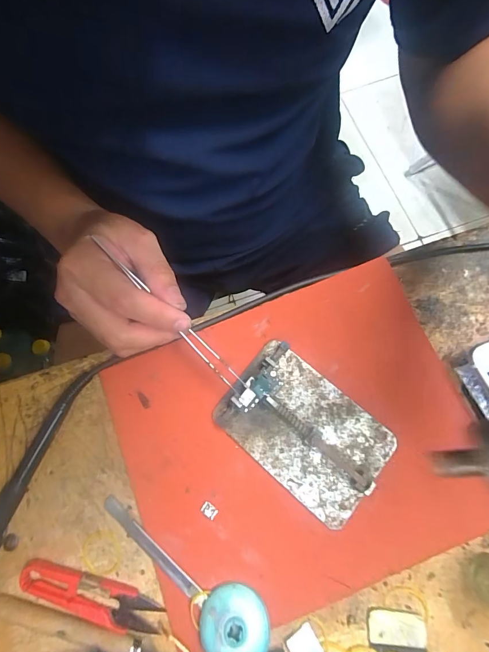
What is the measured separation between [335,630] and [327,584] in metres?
0.026

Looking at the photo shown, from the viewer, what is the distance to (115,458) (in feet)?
0.902

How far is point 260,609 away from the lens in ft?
0.819

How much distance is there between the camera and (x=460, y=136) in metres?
0.240

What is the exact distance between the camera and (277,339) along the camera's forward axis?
0.936ft

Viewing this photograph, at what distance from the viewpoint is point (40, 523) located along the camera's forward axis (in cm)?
26.5

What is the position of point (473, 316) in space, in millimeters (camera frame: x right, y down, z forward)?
(185, -11, 296)

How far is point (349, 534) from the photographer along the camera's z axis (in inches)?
10.50

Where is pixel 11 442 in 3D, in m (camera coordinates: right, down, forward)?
(-0.187, 0.090, 0.272)

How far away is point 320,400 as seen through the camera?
0.276m

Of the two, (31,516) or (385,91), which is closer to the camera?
(31,516)

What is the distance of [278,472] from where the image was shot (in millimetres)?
267

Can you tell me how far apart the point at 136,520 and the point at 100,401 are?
0.091m

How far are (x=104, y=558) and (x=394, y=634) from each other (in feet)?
0.658

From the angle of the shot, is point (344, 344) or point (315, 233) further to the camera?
point (315, 233)

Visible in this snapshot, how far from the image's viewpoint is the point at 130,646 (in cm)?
24.6

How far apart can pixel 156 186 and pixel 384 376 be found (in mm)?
242

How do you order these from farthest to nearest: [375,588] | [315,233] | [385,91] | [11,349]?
[385,91] > [11,349] > [315,233] > [375,588]

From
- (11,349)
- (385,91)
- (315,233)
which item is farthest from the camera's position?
(385,91)

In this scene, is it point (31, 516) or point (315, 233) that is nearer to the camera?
point (31, 516)

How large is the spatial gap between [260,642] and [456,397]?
0.693 ft

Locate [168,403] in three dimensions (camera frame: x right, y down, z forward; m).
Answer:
(-0.061, 0.059, 0.277)

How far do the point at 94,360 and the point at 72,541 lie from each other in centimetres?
13.0
